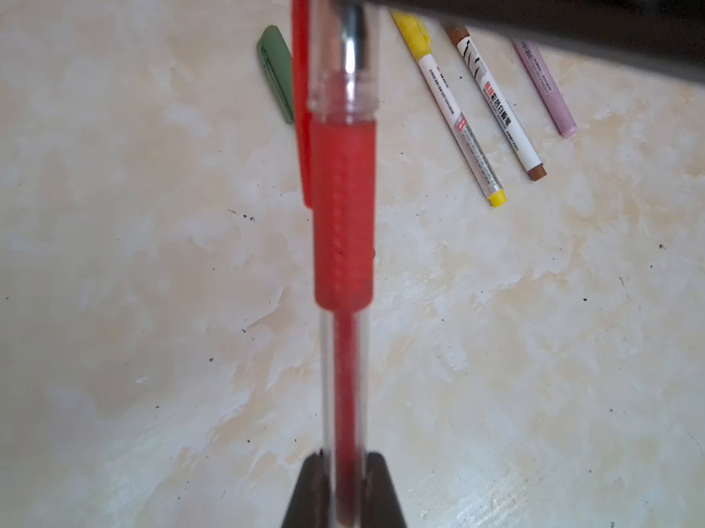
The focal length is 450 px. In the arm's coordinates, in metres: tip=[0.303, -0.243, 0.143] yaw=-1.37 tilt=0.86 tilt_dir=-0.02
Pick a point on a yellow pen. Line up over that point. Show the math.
Yellow pen: pixel (451, 110)
Going straight down, the gripper lands at: (272, 435)
Error right in the image ≈ 0.102 m
Error up in the image ≈ 0.171 m
Image right, in the arm's axes = (cos(yaw), sin(yaw)) = (cos(-1.37), sin(-1.37)) = (0.199, -0.980)
Image up, in the arm's axes = (-sin(yaw), cos(yaw)) = (0.980, 0.199)
Move = error right * image right + error up * image up = 0.102 * (0.199, -0.980) + 0.171 * (0.980, 0.199) = (0.188, -0.066) m
New position = tip + move = (0.303, -0.243) + (0.188, -0.066) = (0.491, -0.309) m
Length of the move = sqrt(0.188^2 + (-0.066)^2) = 0.199 m
Already lined up (within 0.02 m)? 0.199 >= 0.02, so no
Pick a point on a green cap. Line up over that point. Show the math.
Green cap: pixel (273, 51)
Going straight down, the gripper lands at: (272, 435)
Error right in the image ≈ -0.010 m
Error up in the image ≈ 0.188 m
Image right, in the arm's axes = (cos(yaw), sin(yaw)) = (cos(-1.37), sin(-1.37)) = (0.199, -0.980)
Image up, in the arm's axes = (-sin(yaw), cos(yaw)) = (0.980, 0.199)
Move = error right * image right + error up * image up = -0.010 * (0.199, -0.980) + 0.188 * (0.980, 0.199) = (0.182, 0.047) m
New position = tip + move = (0.303, -0.243) + (0.182, 0.047) = (0.485, -0.196) m
Length of the move = sqrt(0.182^2 + 0.047^2) = 0.188 m
Already lined up (within 0.02 m)? 0.188 >= 0.02, so no
